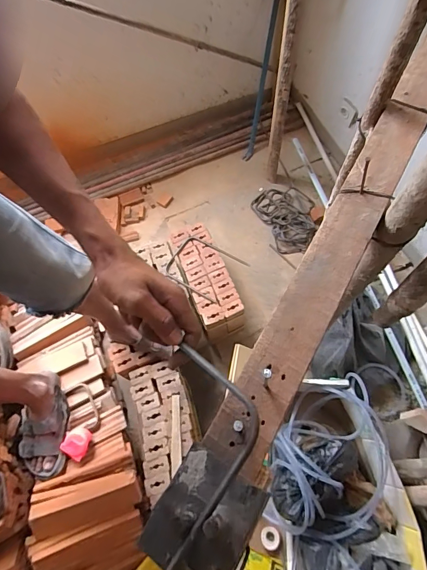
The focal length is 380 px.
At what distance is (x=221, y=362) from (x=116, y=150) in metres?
1.012

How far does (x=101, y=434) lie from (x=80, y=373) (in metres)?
0.179

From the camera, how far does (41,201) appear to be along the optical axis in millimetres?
392

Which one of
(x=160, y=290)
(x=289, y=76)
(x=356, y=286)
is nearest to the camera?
(x=160, y=290)

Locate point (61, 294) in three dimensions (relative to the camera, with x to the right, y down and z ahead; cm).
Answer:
(-28.5, 1.0, 73.4)

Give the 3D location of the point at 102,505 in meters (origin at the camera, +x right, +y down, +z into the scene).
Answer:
(-0.253, 0.491, 0.970)

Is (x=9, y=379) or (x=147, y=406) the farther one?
(x=147, y=406)

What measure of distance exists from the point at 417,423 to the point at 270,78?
138.5 centimetres

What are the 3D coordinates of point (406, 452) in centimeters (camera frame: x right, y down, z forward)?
(55.6, 46.2, 115.4)

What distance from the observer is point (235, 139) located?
5.391 ft

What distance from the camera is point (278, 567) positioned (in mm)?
1138

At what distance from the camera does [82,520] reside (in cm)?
97.0

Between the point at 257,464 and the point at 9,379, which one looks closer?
the point at 257,464

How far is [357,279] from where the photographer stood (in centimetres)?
57.9

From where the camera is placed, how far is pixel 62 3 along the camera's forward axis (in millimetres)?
971

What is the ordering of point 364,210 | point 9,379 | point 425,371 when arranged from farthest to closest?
point 425,371, point 9,379, point 364,210

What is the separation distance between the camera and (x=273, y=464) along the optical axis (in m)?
1.099

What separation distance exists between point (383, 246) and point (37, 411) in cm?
94.3

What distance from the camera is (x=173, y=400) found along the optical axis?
110.1cm

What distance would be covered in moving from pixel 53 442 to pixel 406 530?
2.958 ft

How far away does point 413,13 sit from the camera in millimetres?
362

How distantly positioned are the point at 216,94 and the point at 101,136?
0.534m

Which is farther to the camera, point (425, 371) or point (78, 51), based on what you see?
point (425, 371)
